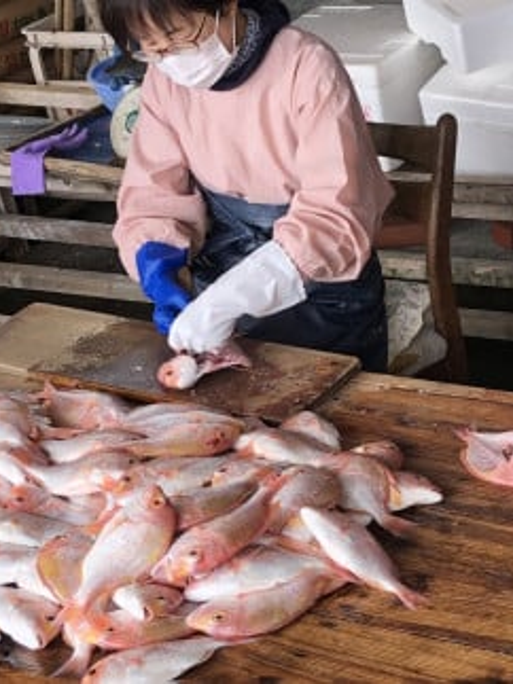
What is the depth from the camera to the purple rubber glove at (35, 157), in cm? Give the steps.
Edges: (75, 123), (17, 196)
Physical span across the view ≈ 35.5 cm
Apparent span = sqrt((75 - 17)^2 + (196 - 123)^2) = 93 px
Focal length ≈ 1300 px
Distance from the camera = focal length * physical span / apparent span = 1300 * 35.5 / 93 = 496.2 cm
